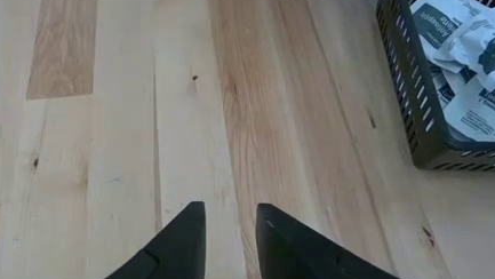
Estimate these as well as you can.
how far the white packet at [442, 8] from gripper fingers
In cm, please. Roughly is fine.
22 centimeters.
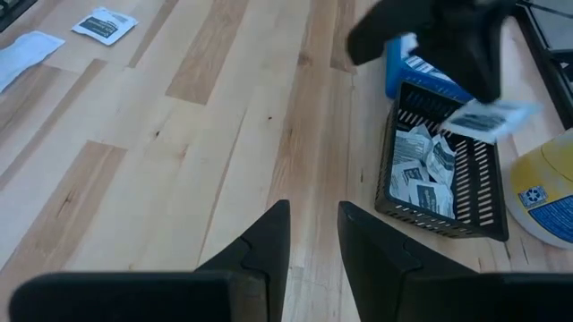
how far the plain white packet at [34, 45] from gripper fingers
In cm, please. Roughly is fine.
37 centimeters.
